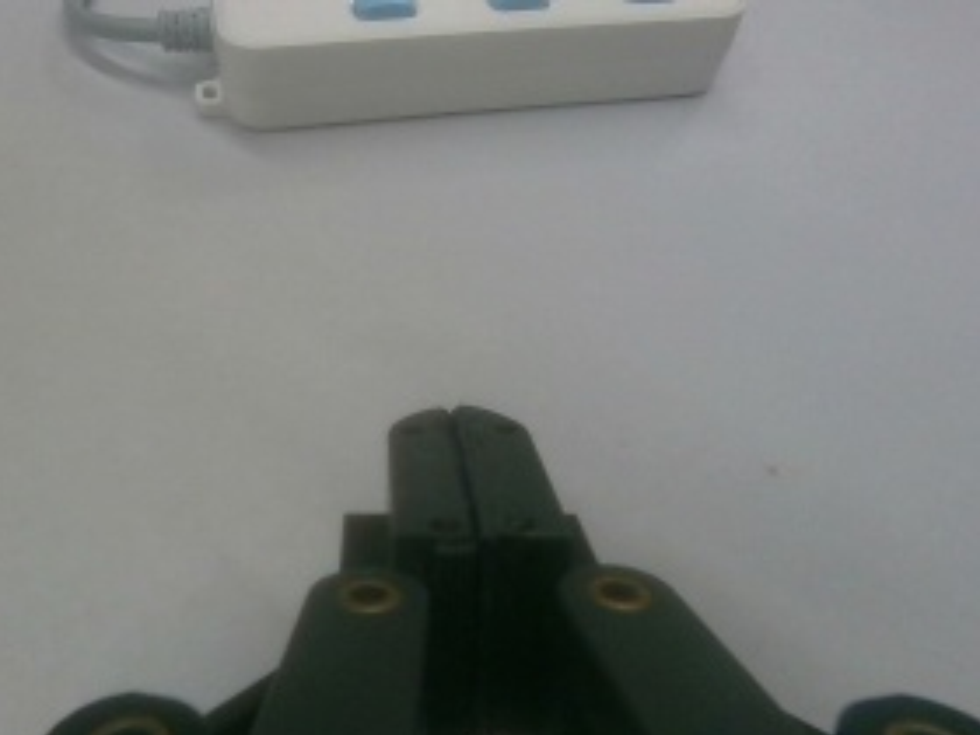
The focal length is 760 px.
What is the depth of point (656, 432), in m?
0.182
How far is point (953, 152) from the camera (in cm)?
25.0
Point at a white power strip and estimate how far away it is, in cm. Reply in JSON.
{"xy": [327, 61], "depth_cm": 22.2}
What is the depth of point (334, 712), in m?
0.058
